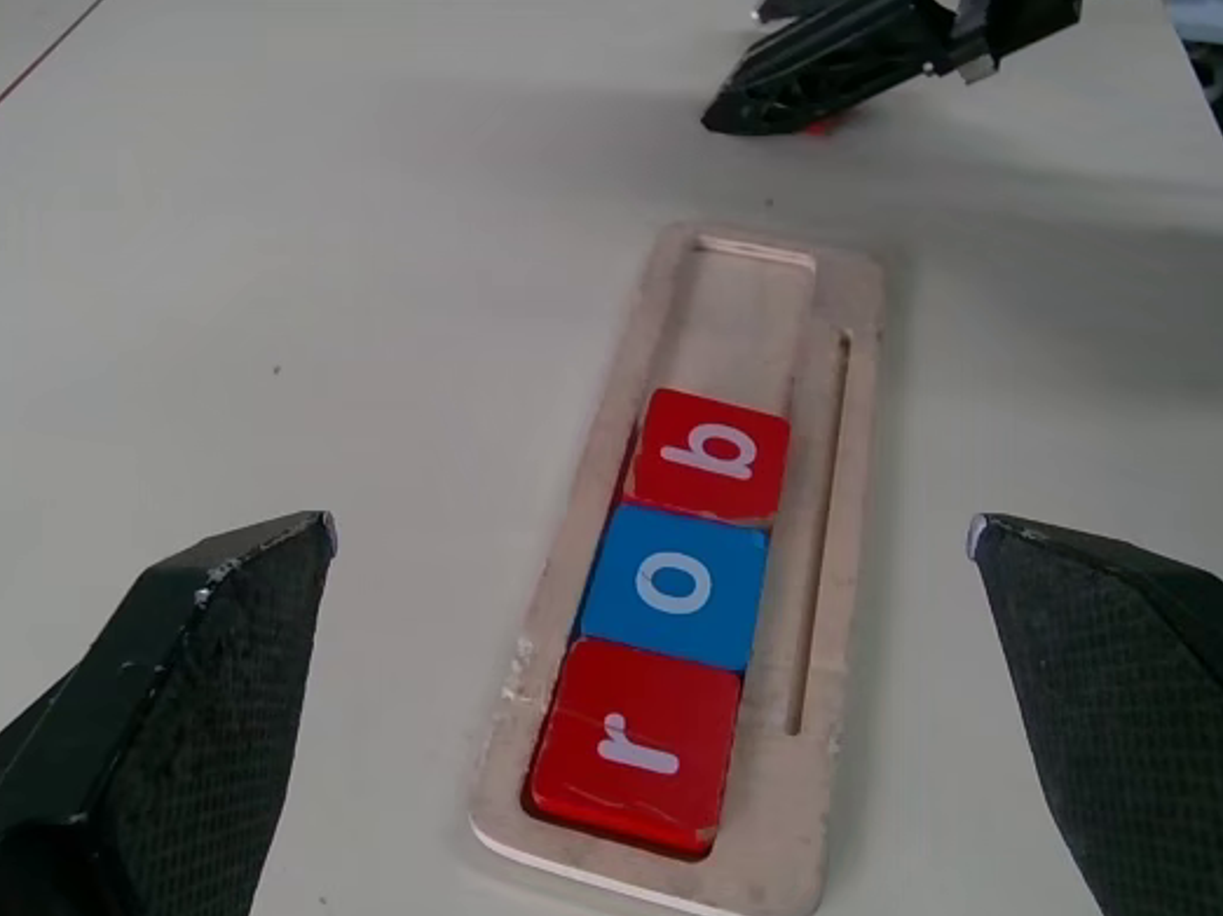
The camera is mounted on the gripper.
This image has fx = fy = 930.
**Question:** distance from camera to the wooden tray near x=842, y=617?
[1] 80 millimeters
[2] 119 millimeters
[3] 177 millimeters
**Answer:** 3

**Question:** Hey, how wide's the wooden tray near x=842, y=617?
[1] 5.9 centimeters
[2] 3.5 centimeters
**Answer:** 1

